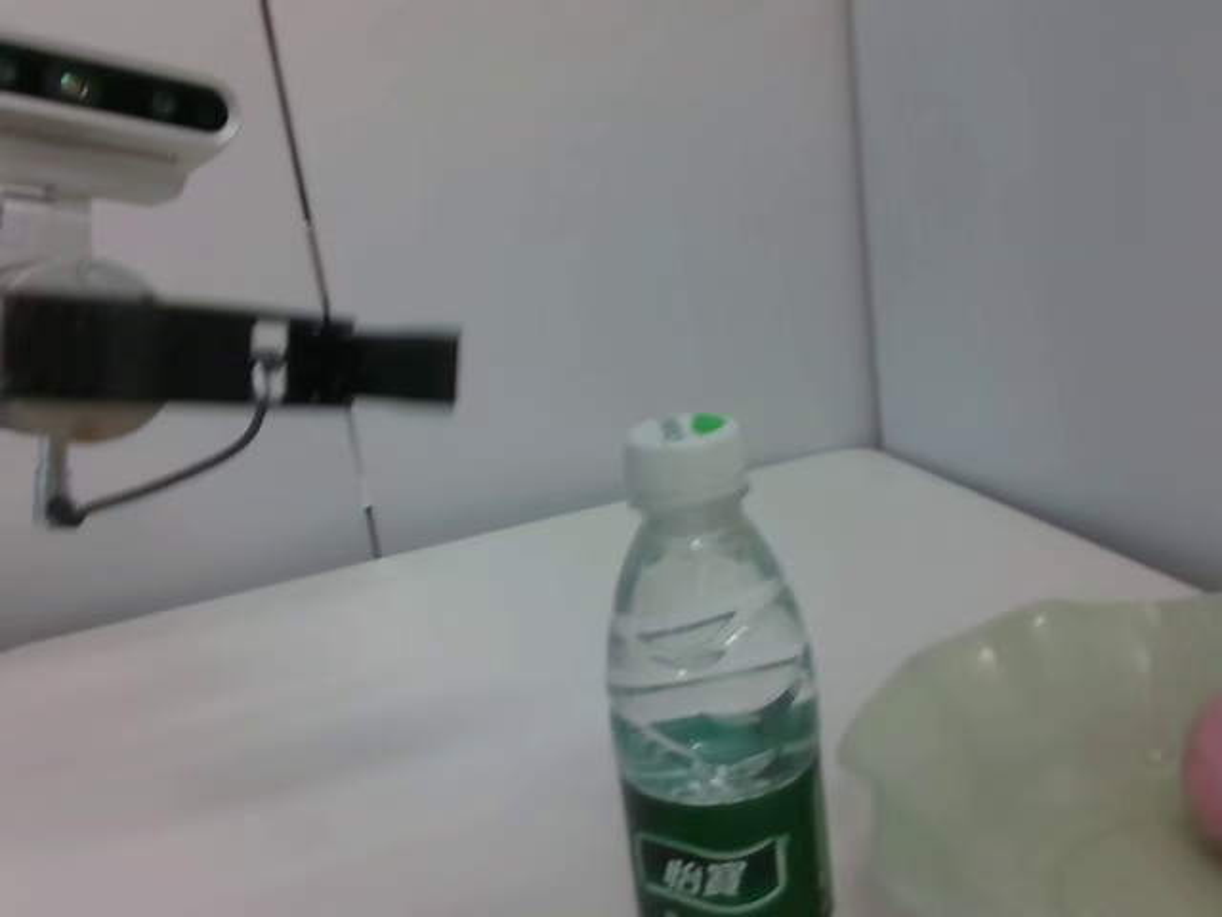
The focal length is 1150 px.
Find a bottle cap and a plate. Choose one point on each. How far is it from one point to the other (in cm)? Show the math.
Bottle cap: pixel (684, 459), depth ≈ 29.6 cm
Plate: pixel (1016, 755), depth ≈ 41.7 cm
Difference across the image ≈ 16.4 cm
Depth difference = 41.7 - 29.6 = 12.1 cm
Straight-line distance = √(difference across the image² + depth difference²) = √(16.4² + 12.1²) = 20.4 cm
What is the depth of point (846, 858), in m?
0.412
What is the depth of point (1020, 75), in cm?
62.9
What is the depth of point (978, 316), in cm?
70.8
